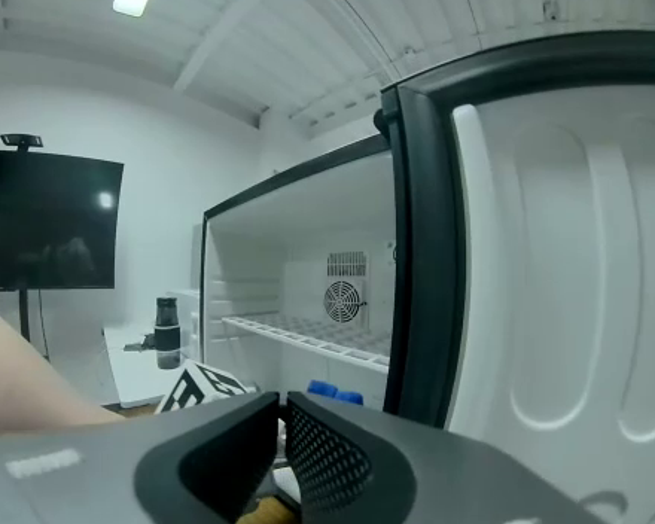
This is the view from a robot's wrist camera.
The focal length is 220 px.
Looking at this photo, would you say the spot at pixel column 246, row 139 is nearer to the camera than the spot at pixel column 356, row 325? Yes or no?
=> No
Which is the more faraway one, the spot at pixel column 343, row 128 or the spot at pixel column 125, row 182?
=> Of the spot at pixel column 343, row 128 and the spot at pixel column 125, row 182, the more remote from the camera is the spot at pixel column 343, row 128.
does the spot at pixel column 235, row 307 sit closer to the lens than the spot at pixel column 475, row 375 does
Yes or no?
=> No
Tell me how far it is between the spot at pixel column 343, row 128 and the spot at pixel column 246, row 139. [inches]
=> Straight-line distance, the spot at pixel column 343, row 128 to the spot at pixel column 246, row 139: 41 inches.
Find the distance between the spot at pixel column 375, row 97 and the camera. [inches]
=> Judging by eye, the spot at pixel column 375, row 97 is 82 inches from the camera.
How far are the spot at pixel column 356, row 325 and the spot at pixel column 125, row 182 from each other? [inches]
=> The distance of the spot at pixel column 356, row 325 from the spot at pixel column 125, row 182 is about 72 inches.
